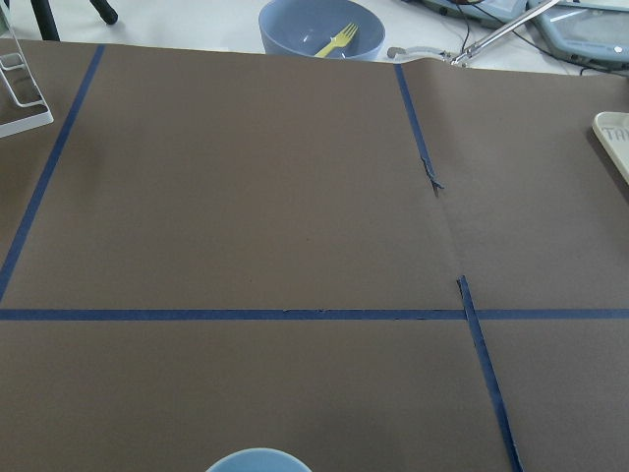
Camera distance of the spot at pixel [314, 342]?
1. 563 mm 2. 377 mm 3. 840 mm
2
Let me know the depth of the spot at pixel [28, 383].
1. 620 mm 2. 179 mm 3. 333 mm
3
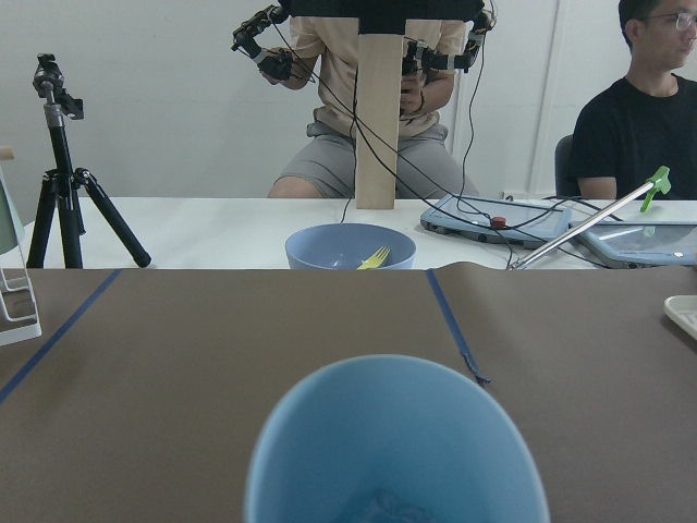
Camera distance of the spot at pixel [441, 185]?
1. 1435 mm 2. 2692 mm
1
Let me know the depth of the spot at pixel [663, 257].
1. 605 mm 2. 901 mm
2
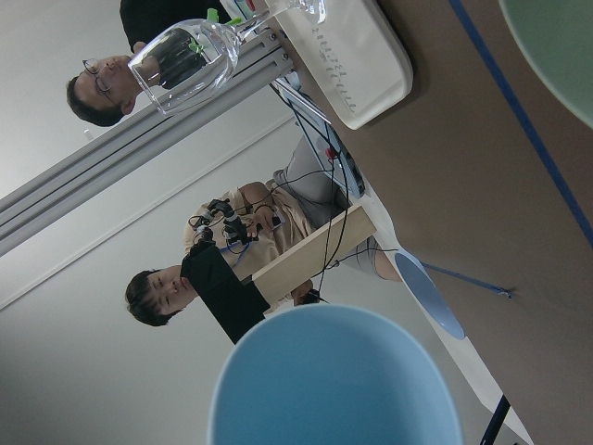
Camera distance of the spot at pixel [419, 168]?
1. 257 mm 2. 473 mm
2
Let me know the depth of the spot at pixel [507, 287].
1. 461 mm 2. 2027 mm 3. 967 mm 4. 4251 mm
1
